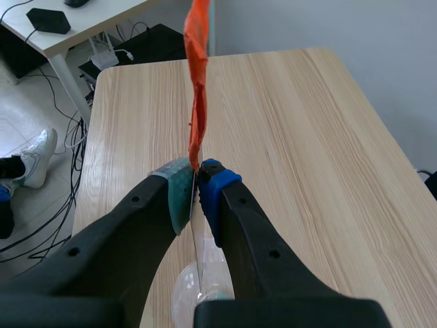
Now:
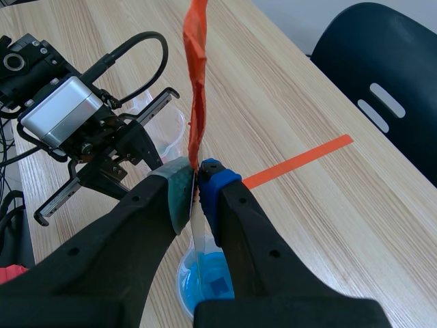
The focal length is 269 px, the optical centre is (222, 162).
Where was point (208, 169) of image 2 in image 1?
on the gripper
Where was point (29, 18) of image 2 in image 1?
[126, 82]
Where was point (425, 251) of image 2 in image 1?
out of view
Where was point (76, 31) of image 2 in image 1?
[166, 105]
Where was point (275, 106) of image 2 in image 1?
[378, 266]
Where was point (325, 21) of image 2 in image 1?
out of view
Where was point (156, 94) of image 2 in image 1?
hidden
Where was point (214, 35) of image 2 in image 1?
[313, 138]
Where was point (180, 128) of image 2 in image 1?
hidden
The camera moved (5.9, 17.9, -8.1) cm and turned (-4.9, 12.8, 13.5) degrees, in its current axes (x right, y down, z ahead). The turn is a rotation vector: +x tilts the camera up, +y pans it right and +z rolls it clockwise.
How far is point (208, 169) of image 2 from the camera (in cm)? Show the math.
Same point in image 1: it moves with the camera, so can't triangulate
Depth by eye ≈ 10.9 cm
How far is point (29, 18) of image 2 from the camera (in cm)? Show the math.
Same point in image 1: (126, 82)
Lens distortion: too large to triangulate
Depth by eye ≈ 62.7 cm
